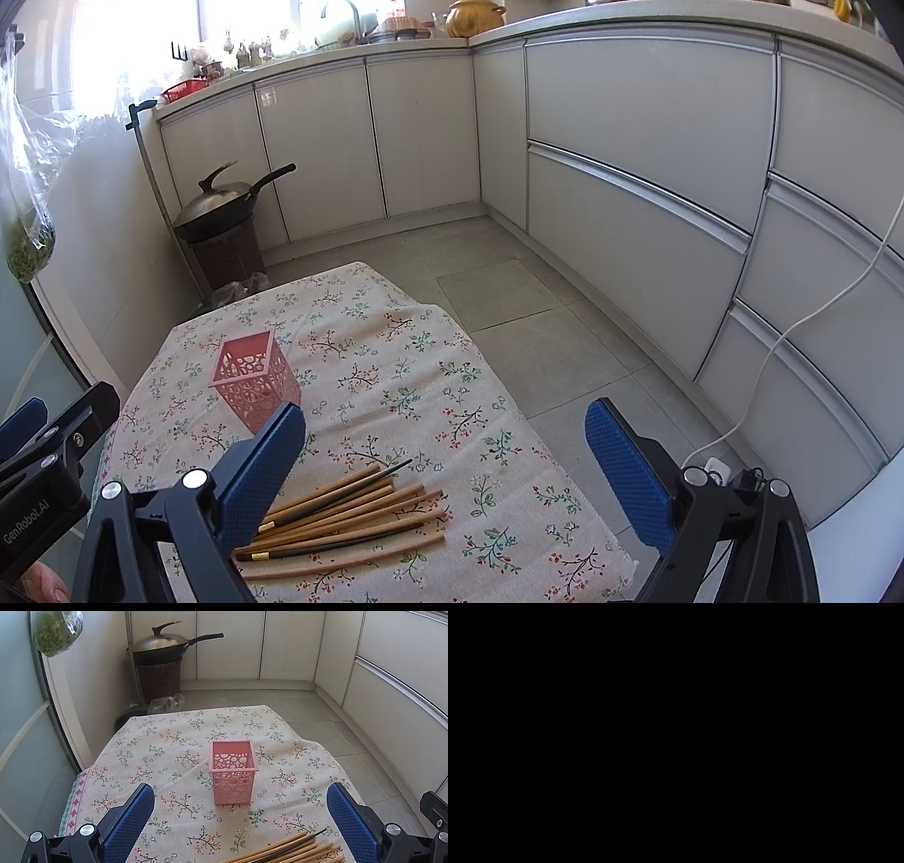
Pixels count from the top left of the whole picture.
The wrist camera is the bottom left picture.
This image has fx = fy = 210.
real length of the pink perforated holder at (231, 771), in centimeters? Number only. 12.1
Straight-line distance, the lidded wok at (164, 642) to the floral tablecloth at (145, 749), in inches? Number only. 24.7
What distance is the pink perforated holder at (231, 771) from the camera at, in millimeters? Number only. 325
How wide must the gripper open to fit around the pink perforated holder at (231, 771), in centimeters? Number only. 7.2
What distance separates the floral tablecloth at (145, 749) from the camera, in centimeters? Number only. 48.8
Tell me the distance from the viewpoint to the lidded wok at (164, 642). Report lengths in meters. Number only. 0.905
